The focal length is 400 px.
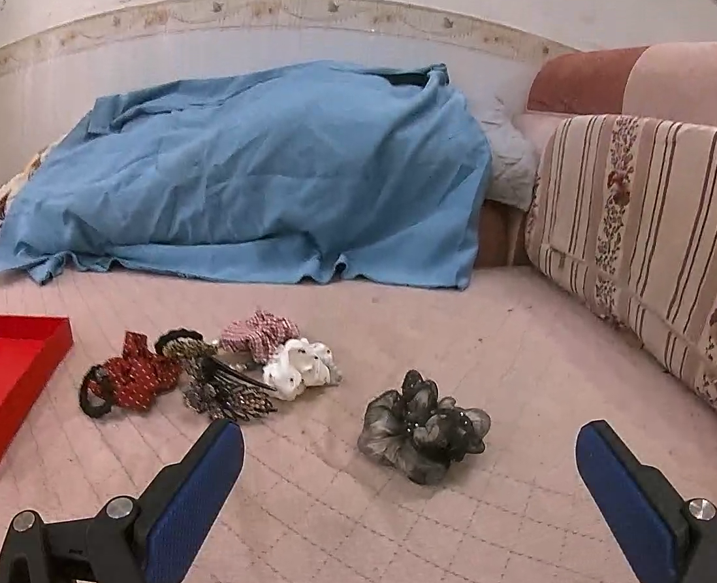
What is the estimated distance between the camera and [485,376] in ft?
1.370

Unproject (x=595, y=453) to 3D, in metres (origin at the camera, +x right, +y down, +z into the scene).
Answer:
(0.062, 0.043, 0.086)

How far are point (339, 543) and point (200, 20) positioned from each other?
110.0 cm

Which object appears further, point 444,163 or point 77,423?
point 444,163

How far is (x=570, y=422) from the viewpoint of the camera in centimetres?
33.7

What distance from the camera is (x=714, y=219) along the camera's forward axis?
31.7 cm

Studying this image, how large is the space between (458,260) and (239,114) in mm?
494

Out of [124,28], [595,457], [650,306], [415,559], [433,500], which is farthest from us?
[124,28]

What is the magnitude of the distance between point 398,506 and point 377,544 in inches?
1.47

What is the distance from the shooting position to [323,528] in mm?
236

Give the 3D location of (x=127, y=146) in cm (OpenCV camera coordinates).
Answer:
(-49.1, -30.2, 70.1)

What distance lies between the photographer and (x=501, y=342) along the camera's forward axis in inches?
19.18

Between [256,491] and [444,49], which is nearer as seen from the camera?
[256,491]

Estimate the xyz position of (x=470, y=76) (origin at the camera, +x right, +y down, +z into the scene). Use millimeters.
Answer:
(280, -575, 928)

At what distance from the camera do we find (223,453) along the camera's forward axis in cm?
9.8

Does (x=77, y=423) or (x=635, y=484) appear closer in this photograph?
(x=635, y=484)

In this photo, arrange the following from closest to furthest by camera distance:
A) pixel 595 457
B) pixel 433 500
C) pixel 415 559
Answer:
pixel 595 457
pixel 415 559
pixel 433 500

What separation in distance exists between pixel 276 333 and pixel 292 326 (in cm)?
3.1

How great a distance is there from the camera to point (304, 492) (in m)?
0.267

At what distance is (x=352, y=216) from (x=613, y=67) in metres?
0.623

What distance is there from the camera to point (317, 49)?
0.869m

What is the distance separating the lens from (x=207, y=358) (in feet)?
1.174

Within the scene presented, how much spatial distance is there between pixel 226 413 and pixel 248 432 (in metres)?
0.026
